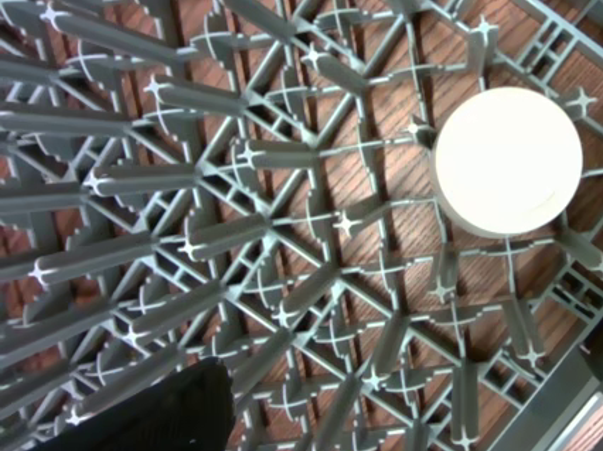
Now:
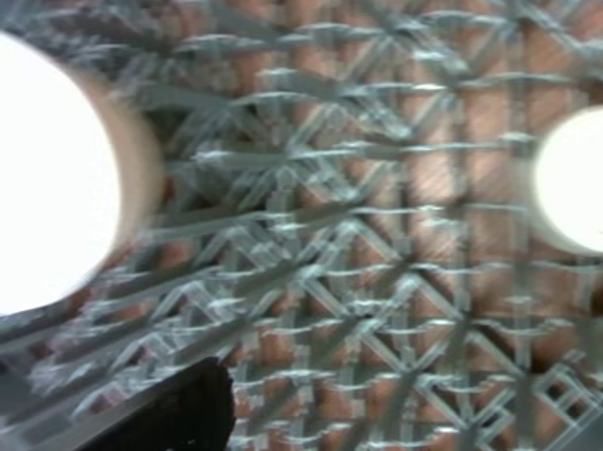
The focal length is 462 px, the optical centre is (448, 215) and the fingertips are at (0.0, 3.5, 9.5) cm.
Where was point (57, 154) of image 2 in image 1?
out of view
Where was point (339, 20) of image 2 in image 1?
[237, 29]
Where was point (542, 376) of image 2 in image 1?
[487, 364]
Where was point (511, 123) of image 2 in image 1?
[416, 116]
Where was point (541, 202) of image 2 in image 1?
[442, 190]
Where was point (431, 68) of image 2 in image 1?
[322, 69]
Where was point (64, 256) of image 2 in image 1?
out of view
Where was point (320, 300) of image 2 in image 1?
[256, 318]
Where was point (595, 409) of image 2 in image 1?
[539, 388]
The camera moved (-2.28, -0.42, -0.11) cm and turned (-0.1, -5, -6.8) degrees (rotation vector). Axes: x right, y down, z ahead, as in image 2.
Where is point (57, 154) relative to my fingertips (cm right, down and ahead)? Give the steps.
Match in image 1: out of view, so can't triangulate
Estimated depth ≈ 20.1 cm
Right of the camera ≈ -17.3 cm
Down from the camera ≈ -2.7 cm
From the fingertips = (right, down, depth) − fingertips = (-17.3, -2.7, 20.1) − (0.0, 3.5, 9.5) = (-17.3, -6.2, 10.6) cm
Would the fingertips close on that exact spot? no
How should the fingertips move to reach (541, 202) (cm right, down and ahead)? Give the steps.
Match in image 1: (442, 190)
Lens distortion: small
Corrected for the turn = (442, 190) rotated by (0.1, 5, 6.8) degrees = (485, 191)
Disparity in x = 485 − 541 = -56 px
Pixels from centre = 485 − 448 = 37 px
Depth = (focal length × move right − pixels from centre × move ahead) / disparity = (462 × (-2.28) − 37 × (-0.11)) / (-56) = (-1053.36 − (-4.07)) / (-56) = -1049.29 / (-56) = 18.7 cm
Right of the camera = (x − centre x) × depth / focal length = (541 − 448) × 18.7 / 462 = 3.8 cm
Down from the camera = (y − centre y) × depth / focal length = (202 − 215) × 18.7 / 462 = -0.5 cm
From the fingertips = (right, down, depth) − fingertips = (3.8, -0.5, 18.7) − (0.0, 3.5, 9.5) = (3.8, -4.0, 9.2) cm
Would the fingertips close on that exact spot? no
